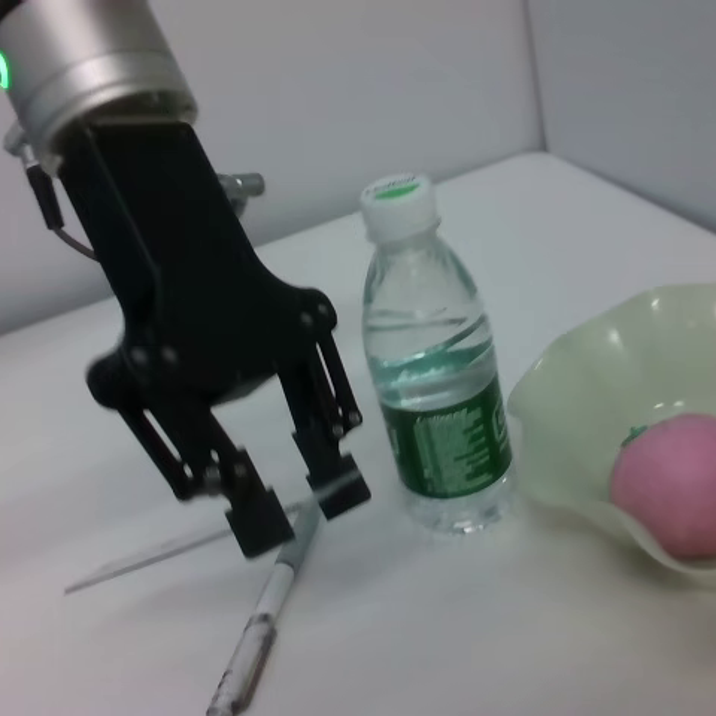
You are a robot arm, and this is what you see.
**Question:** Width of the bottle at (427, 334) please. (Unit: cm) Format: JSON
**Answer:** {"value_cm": 5.7}

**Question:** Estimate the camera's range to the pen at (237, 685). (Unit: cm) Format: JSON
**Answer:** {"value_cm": 39.6}

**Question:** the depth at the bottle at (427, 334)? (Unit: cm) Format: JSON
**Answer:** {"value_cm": 39.9}

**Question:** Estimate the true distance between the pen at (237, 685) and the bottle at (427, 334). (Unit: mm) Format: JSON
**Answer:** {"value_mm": 174}

